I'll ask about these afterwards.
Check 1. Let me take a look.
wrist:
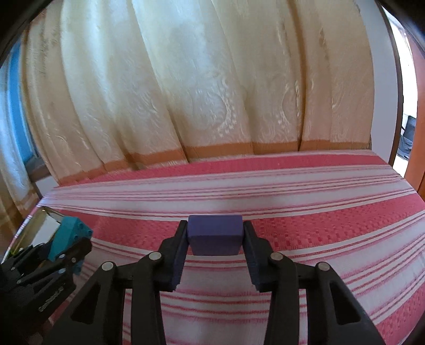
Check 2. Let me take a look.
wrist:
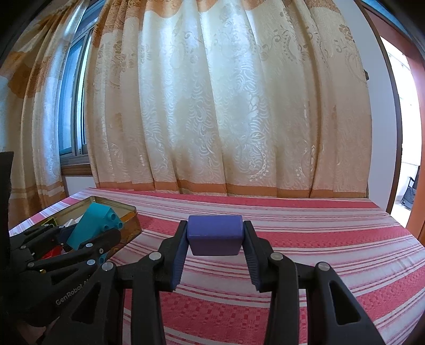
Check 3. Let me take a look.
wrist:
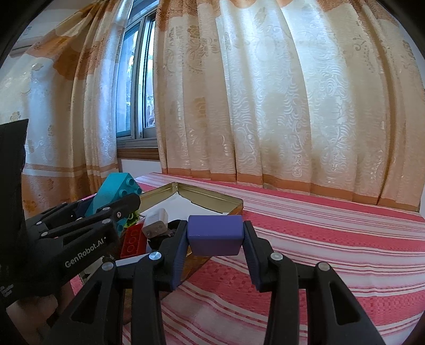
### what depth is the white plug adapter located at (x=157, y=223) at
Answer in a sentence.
Along the camera's viewing axis, the white plug adapter located at (x=157, y=223) is 221 mm out.

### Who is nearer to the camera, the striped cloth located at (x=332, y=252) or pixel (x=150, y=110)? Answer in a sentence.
Depth-wise, of the striped cloth located at (x=332, y=252) and pixel (x=150, y=110), the nearer is the striped cloth located at (x=332, y=252).

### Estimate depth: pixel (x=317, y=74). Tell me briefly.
The depth of pixel (x=317, y=74) is 315 mm.

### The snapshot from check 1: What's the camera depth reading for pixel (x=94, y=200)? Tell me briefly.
Pixel (x=94, y=200) lies at roughly 303 mm from the camera.

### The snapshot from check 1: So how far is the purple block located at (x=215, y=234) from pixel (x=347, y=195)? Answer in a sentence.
The distance from the purple block located at (x=215, y=234) to pixel (x=347, y=195) is 238 mm.

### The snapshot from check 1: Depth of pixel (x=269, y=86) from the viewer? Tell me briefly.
The distance from the camera to pixel (x=269, y=86) is 265 mm.

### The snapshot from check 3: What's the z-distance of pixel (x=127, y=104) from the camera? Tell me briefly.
Looking through the camera, pixel (x=127, y=104) is about 879 mm away.

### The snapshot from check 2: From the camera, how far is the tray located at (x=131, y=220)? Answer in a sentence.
The tray located at (x=131, y=220) is at a depth of 280 mm.

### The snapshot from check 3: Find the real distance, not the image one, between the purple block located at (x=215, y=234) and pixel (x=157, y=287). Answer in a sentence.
A string stretched from the purple block located at (x=215, y=234) to pixel (x=157, y=287) would measure 53 mm.

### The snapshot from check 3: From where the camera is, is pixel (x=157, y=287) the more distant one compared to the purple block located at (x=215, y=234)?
no

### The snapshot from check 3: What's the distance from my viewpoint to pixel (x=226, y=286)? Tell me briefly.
The distance between the lens and pixel (x=226, y=286) is 178 mm.

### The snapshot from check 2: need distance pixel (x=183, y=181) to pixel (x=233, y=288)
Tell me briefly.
From pixel (x=183, y=181) to pixel (x=233, y=288) it is 399 mm.

